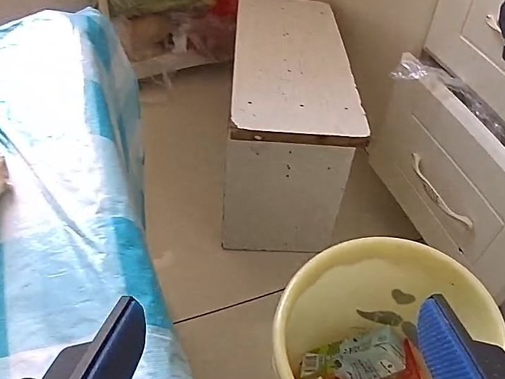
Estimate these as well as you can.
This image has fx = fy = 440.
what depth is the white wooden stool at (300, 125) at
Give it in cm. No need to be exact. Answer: about 51 cm
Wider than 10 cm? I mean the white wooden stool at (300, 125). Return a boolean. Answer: true
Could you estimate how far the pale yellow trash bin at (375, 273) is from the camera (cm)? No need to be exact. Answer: about 45 cm
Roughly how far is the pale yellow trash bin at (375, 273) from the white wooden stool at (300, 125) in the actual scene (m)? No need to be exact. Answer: about 0.19 m
